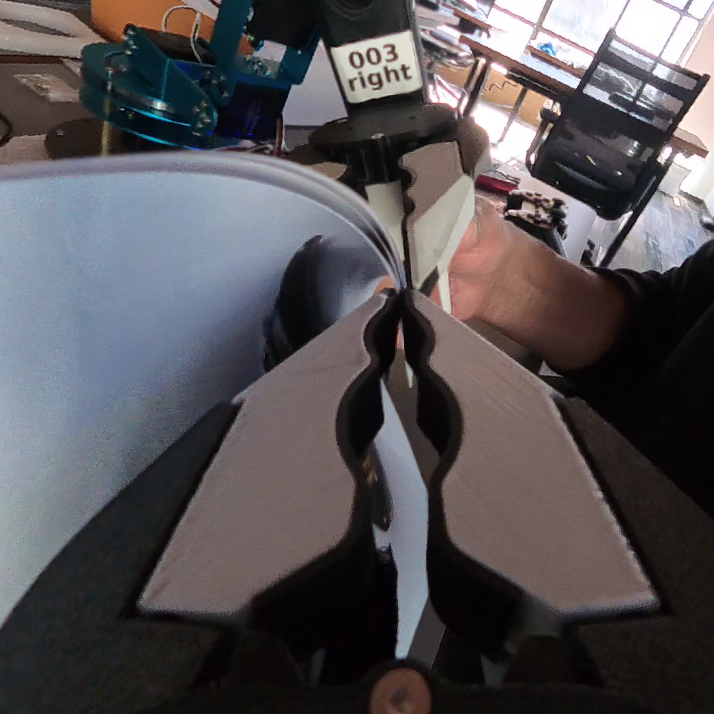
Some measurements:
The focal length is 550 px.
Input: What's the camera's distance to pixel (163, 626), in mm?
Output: ~65 mm
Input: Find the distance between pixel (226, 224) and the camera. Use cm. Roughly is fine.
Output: ~13 cm
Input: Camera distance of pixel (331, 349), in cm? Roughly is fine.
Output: ~11 cm
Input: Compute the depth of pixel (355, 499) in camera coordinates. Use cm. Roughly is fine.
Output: ~8 cm
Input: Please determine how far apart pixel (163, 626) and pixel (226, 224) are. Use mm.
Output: ~86 mm
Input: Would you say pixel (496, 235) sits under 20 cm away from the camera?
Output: nope
